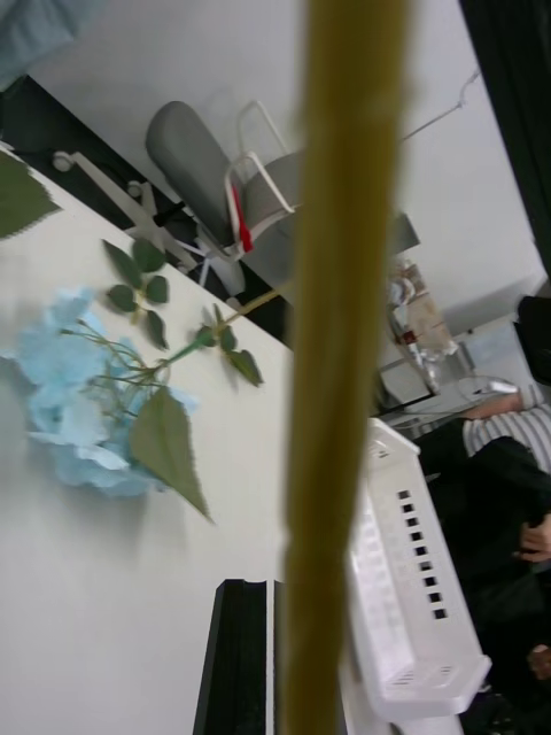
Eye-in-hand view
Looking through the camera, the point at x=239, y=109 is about 1.92 m away.
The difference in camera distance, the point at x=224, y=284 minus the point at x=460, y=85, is 0.50 m.
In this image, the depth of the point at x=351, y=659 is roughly 0.57 m.
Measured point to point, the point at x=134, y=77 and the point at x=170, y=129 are 0.52 m apart.
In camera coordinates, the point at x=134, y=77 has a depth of 1.74 m.
